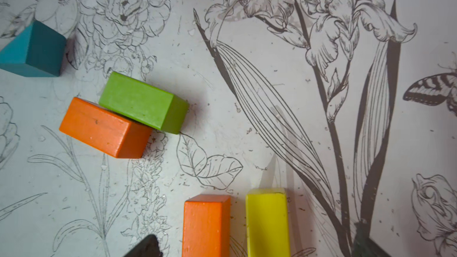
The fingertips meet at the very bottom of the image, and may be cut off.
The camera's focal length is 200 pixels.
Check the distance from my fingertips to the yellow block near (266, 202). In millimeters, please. Measured from the fingertips, the yellow block near (266, 202) is 48 mm away.
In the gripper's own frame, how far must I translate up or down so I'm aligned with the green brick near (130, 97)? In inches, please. The gripper's vertical error to the green brick near (130, 97), expressed in its own frame, is 1.5 in up.
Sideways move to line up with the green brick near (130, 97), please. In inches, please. The horizontal offset in the image from the tool tip to the green brick near (130, 97) is 4.1 in left.
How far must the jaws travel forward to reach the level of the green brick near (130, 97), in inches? The green brick near (130, 97) lies ahead of the gripper tips, along the gripper axis, by 3.7 in.
